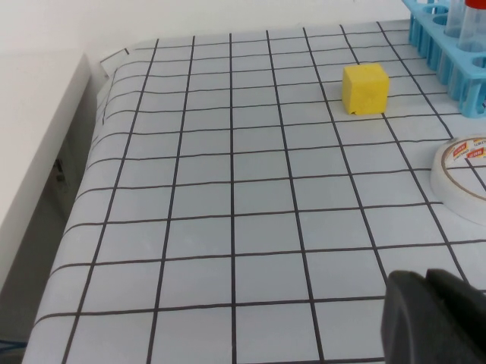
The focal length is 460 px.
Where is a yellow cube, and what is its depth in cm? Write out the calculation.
Position in the image: (365, 81)
Opposite edges: (365, 64), (365, 114)
Size in the image = 114 - 64 = 50 px
Real size: about 4.9 cm
Distance = focal length * real size / size in the image = 460 * 4.9 / 50 = 45.1 cm
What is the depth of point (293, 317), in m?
0.29
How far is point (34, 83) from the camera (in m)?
0.59
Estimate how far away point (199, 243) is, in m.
0.34
